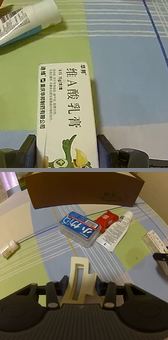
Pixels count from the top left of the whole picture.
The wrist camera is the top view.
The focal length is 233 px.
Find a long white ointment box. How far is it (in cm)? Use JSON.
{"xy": [66, 106], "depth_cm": 14.1}
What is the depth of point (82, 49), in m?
0.223
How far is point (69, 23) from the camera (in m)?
0.243
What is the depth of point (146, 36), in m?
0.232
